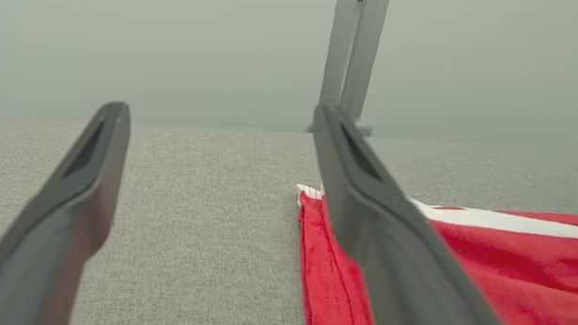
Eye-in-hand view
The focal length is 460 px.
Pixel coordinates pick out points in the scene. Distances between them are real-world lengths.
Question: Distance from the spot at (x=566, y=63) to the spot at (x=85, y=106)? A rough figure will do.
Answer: 31 in

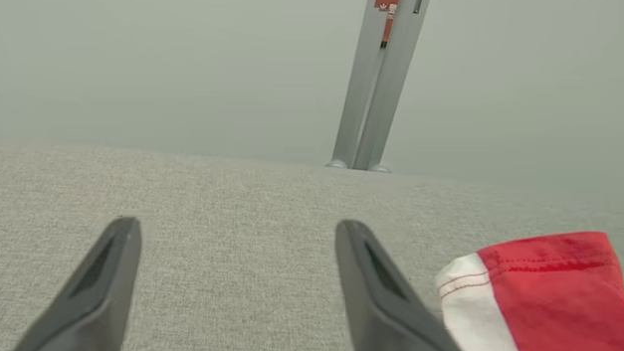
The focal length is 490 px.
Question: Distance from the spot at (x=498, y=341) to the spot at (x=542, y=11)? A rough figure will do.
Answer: 23 in

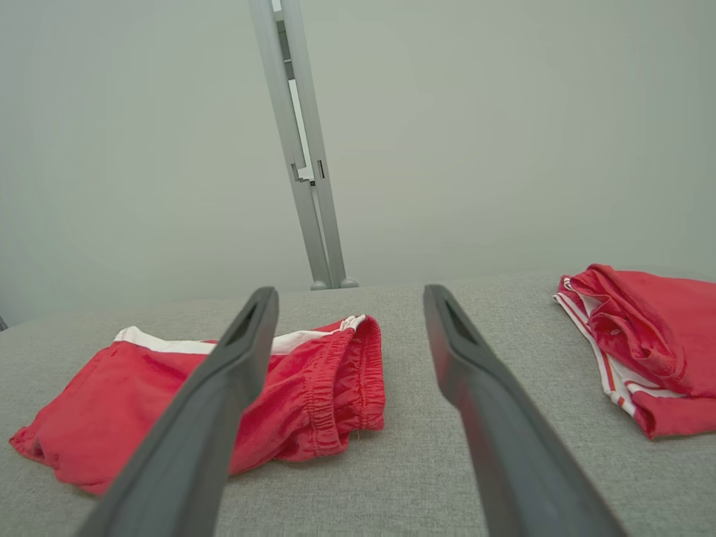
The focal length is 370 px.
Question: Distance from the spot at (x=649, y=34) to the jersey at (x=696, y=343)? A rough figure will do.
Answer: 22 in

